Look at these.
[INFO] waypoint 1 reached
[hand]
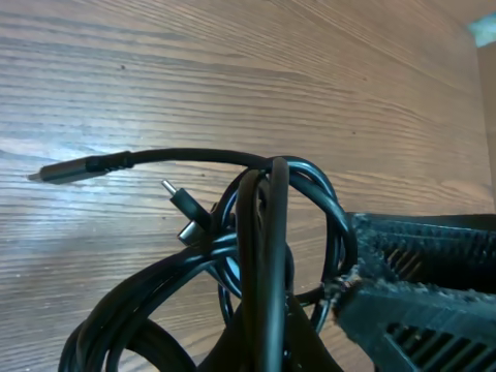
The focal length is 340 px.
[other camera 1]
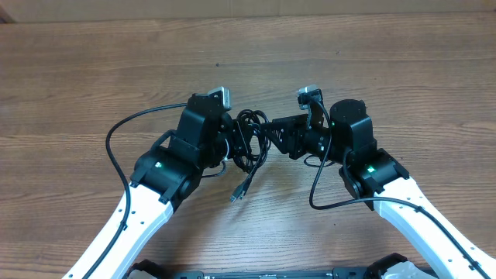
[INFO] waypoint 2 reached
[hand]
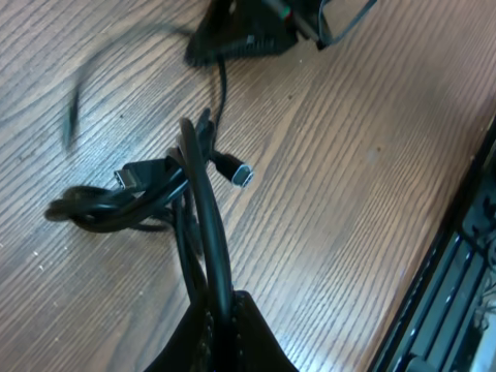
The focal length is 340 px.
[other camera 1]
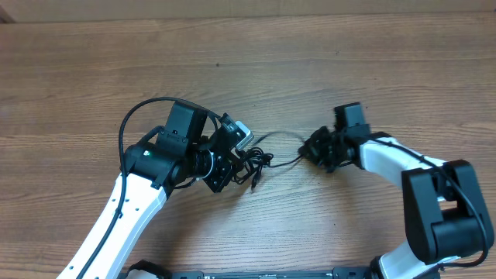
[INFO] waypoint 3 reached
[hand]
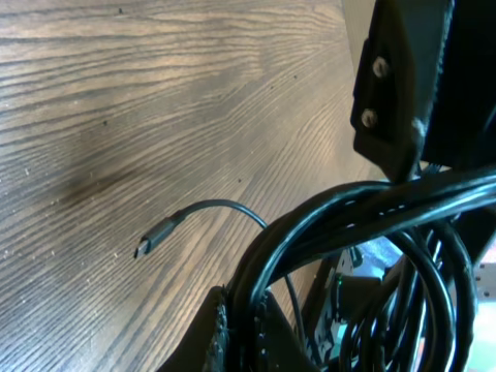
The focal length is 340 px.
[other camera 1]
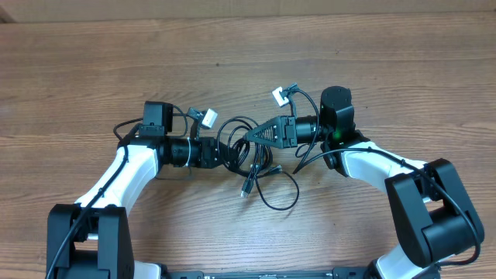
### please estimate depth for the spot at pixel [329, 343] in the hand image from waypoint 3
About 16.8 inches

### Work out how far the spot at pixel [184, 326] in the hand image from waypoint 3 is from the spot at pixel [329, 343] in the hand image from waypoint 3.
About 9.9 inches

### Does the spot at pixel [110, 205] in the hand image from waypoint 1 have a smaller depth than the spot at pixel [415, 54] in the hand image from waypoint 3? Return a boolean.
False

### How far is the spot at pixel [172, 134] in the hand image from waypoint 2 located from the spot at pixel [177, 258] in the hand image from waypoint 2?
About 4.0 inches

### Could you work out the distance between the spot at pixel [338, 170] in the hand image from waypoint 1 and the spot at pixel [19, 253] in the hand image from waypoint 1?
About 13.8 inches

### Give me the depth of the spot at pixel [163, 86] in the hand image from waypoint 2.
About 11.1 inches

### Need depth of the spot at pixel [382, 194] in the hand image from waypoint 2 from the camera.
About 13.7 inches

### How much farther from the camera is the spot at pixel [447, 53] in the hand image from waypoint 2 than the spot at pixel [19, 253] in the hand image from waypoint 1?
6.6 inches

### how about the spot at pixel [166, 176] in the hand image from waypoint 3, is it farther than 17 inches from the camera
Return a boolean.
False

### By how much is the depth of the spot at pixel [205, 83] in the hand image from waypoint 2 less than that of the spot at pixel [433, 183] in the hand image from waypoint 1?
11.3 inches

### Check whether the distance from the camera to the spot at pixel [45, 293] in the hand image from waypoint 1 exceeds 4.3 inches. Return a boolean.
True

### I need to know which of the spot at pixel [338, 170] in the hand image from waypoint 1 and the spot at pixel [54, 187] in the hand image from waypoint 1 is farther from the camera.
The spot at pixel [338, 170] in the hand image from waypoint 1

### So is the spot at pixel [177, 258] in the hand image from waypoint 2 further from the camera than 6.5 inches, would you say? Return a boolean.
True

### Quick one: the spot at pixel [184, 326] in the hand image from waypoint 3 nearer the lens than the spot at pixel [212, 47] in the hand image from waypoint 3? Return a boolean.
True

